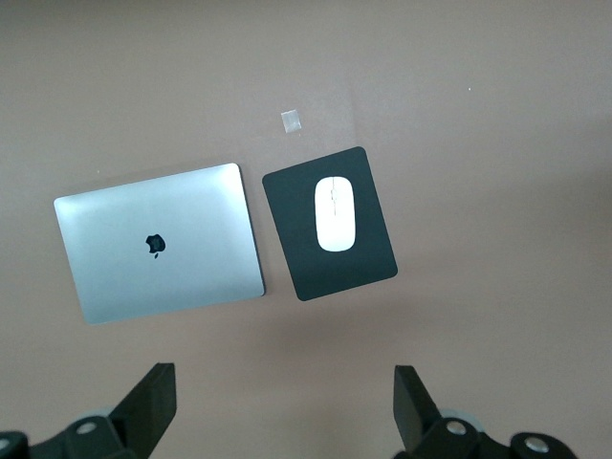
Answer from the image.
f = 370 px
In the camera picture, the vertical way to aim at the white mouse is up.
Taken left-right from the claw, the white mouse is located 0.049 m right.
